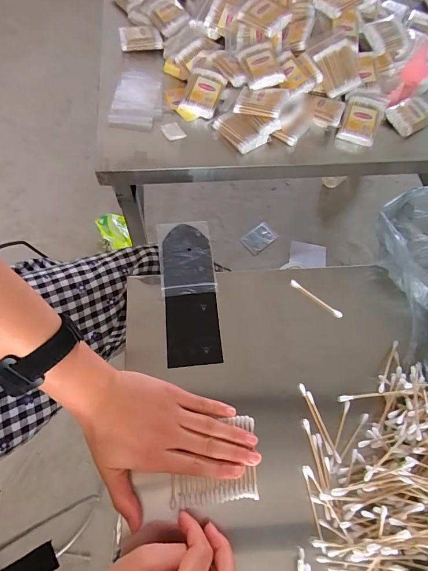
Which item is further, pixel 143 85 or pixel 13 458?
pixel 13 458

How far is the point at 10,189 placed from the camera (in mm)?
1076

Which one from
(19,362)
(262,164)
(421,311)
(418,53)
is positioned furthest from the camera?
(418,53)

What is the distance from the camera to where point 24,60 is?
131.5cm

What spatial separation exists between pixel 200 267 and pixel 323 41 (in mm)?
437

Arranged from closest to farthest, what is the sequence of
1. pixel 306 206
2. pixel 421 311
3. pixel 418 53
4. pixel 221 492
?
pixel 221 492
pixel 421 311
pixel 418 53
pixel 306 206

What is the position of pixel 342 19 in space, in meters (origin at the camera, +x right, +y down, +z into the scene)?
(0.213, -0.439, 0.547)

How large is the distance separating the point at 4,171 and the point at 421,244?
122.4 centimetres

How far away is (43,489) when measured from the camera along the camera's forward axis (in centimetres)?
72.7

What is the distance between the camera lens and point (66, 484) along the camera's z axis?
728 millimetres

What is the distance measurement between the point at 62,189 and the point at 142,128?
0.64 meters

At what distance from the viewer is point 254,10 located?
53.7 cm

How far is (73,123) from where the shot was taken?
3.713 ft

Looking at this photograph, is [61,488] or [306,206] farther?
[306,206]

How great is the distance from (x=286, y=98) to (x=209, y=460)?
50.8cm

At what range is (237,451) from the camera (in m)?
0.32

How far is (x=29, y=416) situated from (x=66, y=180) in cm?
90.3

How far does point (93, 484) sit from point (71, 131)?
3.480 ft

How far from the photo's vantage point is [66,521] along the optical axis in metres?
0.69

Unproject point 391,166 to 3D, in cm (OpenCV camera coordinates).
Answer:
(29.8, -19.9, 55.4)

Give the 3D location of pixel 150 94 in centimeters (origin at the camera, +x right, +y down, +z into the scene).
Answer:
(-10.5, -31.5, 54.5)

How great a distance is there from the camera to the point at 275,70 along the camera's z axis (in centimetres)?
50.4

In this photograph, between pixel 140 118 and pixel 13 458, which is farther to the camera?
pixel 13 458
